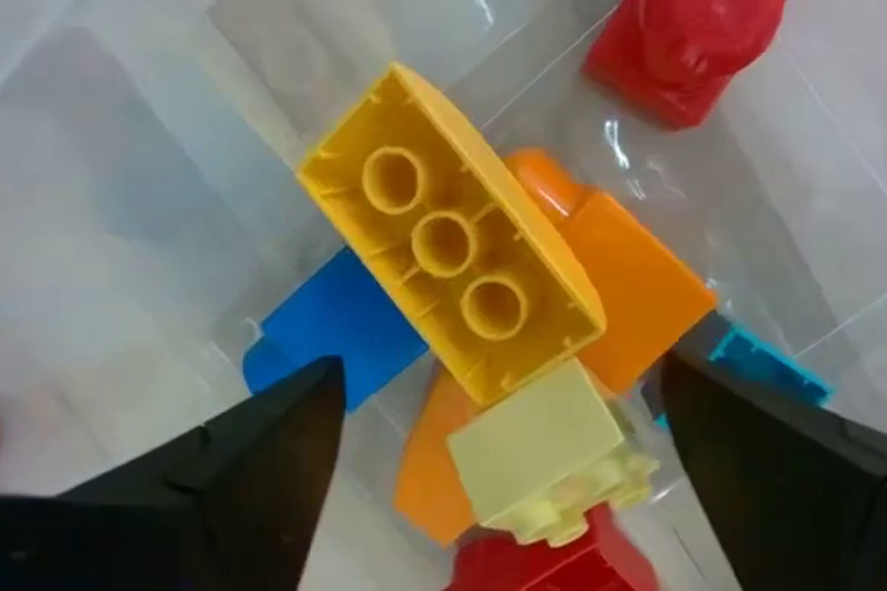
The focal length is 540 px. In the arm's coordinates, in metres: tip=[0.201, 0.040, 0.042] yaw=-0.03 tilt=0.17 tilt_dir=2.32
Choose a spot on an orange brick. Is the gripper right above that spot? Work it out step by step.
Orange brick: at (625, 270)
Spot straight below the gripper: (517, 381)
Error right in the image ≈ 0.023 m
Error up in the image ≈ 0.021 m
Image right, in the arm's axes = (cos(yaw), sin(yaw)) = (cos(-0.03), sin(-0.03)) = (1.000, -0.030)
Image up, in the arm's axes = (-sin(yaw), cos(yaw)) = (0.030, 1.000)
Move = error right × image right + error up × image up = 0.023 × (1.000, -0.030) + 0.021 × (0.030, 1.000) = (0.024, 0.020) m
New position = tip + move = (0.201, 0.040) + (0.024, 0.020) = (0.225, 0.060) m
Length of the move = √(0.024² + 0.020²) = 0.031 m
Lined up (within 0.02 m)? 0.031 ≥ 0.02, so no
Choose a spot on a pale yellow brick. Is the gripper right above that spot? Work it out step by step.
Pale yellow brick: at (549, 452)
Spot straight below the gripper: (517, 381)
Error right in the image ≈ 0.006 m
Error up in the image ≈ -0.011 m
Image right, in the arm's axes = (cos(yaw), sin(yaw)) = (cos(-0.03), sin(-0.03)) = (1.000, -0.030)
Image up, in the arm's axes = (-sin(yaw), cos(yaw)) = (0.030, 1.000)
Move = error right × image right + error up × image up = 0.006 × (1.000, -0.030) + (-0.011) × (0.030, 1.000) = (0.006, -0.011) m
New position = tip + move = (0.201, 0.040) + (0.006, -0.011) = (0.207, 0.029) m
Length of the move = √(0.006² + (-0.011)²) = 0.013 m
Lined up (within 0.02 m)? 0.013 < 0.02, so yes
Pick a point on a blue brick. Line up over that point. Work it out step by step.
Blue brick: at (344, 314)
Spot straight below the gripper: (517, 381)
Error right in the image ≈ -0.042 m
Error up in the image ≈ 0.009 m
Image right, in the arm's axes = (cos(yaw), sin(yaw)) = (cos(-0.03), sin(-0.03)) = (1.000, -0.030)
Image up, in the arm's axes = (-sin(yaw), cos(yaw)) = (0.030, 1.000)
Move = error right × image right + error up × image up = -0.042 × (1.000, -0.030) + 0.009 × (0.030, 1.000) = (-0.042, 0.010) m
New position = tip + move = (0.201, 0.040) + (-0.042, 0.010) = (0.159, 0.050) m
Length of the move = √((-0.042)² + 0.010²) = 0.043 m
Already lined up (within 0.02 m)? 0.043 ≥ 0.02, so no
